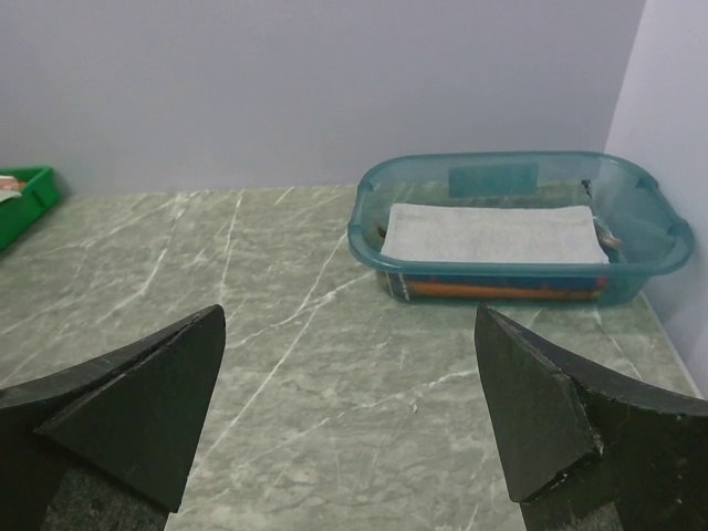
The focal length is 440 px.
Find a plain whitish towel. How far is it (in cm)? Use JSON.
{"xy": [422, 232], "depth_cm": 55.8}
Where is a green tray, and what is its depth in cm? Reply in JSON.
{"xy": [23, 210], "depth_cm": 73.5}
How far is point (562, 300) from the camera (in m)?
0.496
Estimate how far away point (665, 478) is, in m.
0.056
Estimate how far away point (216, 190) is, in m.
0.786
